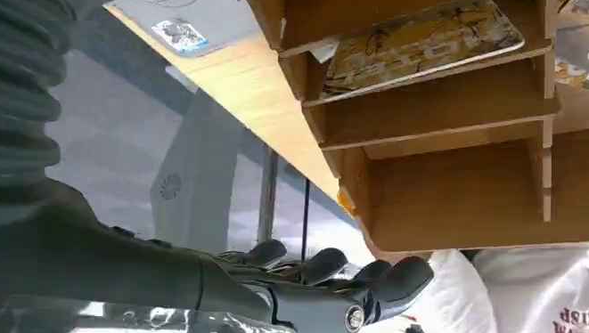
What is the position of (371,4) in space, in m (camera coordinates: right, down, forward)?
(0.028, -0.059, 0.141)

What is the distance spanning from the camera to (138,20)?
22.0 centimetres

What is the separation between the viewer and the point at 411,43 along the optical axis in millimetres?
114

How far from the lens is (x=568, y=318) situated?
2.132ft

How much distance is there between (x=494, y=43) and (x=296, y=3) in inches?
3.76

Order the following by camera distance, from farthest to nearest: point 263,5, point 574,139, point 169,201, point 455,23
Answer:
point 169,201
point 574,139
point 263,5
point 455,23

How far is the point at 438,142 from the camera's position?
0.234m

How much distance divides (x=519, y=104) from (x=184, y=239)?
1.190 meters

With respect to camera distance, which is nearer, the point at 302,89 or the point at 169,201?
the point at 302,89

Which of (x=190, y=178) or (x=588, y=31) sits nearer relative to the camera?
(x=588, y=31)

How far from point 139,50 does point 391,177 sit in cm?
143.1

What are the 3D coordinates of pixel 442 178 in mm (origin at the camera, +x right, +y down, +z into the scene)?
(91, 7, 232)

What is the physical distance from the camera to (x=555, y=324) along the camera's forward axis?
64.9cm

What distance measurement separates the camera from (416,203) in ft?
0.765

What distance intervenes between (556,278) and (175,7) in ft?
2.526

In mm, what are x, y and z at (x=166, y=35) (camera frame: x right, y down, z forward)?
(-74, -76, 231)

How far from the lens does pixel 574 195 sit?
19.5 centimetres

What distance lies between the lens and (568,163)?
7.92 inches

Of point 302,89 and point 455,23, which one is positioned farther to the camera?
point 302,89

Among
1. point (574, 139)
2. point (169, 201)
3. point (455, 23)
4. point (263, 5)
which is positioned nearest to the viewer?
point (455, 23)

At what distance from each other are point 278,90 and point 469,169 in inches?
6.80

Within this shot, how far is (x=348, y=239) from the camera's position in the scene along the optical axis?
15.405 ft

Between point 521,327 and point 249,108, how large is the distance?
636 millimetres
